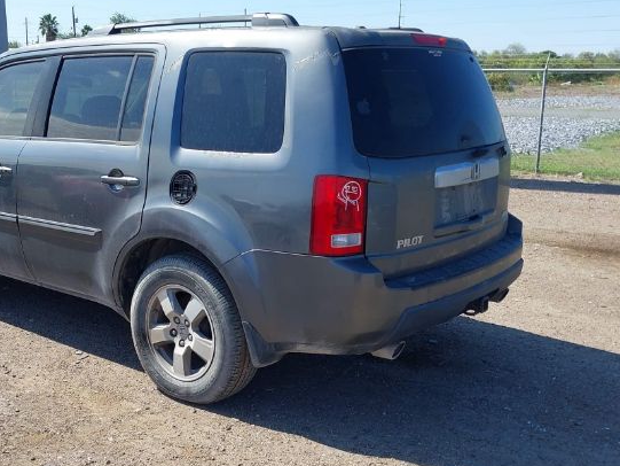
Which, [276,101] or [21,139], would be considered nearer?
[276,101]

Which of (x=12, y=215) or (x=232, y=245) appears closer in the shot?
(x=232, y=245)

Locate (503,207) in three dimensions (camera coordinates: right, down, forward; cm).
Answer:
(115, -15, 480)

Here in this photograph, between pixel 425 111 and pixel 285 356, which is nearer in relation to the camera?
pixel 425 111

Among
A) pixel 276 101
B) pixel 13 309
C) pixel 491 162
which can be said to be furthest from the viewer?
pixel 13 309

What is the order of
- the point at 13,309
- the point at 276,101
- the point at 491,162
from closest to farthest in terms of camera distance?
1. the point at 276,101
2. the point at 491,162
3. the point at 13,309

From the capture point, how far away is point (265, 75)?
389 centimetres

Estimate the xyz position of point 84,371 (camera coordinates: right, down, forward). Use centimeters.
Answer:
(-137, 84, 472)

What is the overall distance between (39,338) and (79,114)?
1595 mm

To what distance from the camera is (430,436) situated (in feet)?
13.2

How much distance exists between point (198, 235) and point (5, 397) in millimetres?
1500

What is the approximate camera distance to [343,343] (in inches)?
148

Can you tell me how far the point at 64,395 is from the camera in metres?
4.38

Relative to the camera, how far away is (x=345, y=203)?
3.61 m

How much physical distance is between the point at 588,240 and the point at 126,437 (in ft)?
20.0

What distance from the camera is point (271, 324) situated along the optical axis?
3.83 m

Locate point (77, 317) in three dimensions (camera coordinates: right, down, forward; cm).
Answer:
(-170, 61, 568)

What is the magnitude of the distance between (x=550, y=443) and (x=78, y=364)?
9.04 feet

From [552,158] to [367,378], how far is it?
38.4 feet

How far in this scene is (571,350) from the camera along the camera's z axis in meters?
5.28

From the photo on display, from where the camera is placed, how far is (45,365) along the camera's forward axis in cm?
479

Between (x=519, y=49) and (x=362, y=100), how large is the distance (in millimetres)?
47250

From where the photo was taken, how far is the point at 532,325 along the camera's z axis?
5784 mm
